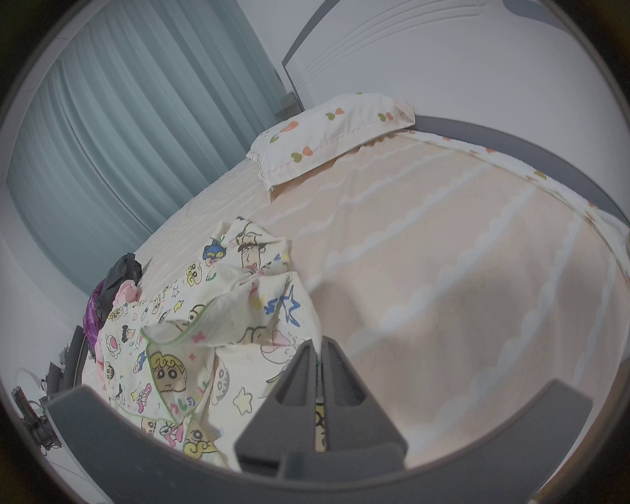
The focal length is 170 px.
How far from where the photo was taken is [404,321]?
110mm

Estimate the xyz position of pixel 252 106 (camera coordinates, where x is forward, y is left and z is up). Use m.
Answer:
(1.032, 0.489, 1.148)

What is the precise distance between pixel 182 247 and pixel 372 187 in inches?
19.32

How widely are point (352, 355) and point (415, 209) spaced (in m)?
0.164

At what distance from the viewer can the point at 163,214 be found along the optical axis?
46.32 inches

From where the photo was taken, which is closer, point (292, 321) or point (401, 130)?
point (292, 321)

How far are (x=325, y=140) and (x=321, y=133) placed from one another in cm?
2.0

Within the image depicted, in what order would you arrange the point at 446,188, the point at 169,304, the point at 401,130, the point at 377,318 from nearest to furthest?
1. the point at 377,318
2. the point at 446,188
3. the point at 169,304
4. the point at 401,130

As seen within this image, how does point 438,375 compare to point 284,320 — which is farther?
point 284,320

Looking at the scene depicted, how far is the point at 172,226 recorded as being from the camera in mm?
718

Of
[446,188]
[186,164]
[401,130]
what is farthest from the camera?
[186,164]

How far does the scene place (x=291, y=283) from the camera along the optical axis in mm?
131

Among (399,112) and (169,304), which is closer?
(169,304)

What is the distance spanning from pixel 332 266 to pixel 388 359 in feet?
0.318

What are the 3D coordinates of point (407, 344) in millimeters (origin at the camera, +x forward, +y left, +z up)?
(100, -65, -64)

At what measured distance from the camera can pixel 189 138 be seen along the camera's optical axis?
0.949 metres

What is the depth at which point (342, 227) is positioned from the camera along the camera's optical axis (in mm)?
200

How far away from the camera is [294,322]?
11.5 cm

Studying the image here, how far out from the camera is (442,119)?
0.847 feet

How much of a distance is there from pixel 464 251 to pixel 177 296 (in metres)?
0.400

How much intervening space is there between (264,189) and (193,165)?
48.19 inches

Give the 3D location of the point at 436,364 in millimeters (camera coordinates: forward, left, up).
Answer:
(83, -80, -73)

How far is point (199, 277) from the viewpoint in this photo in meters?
0.232
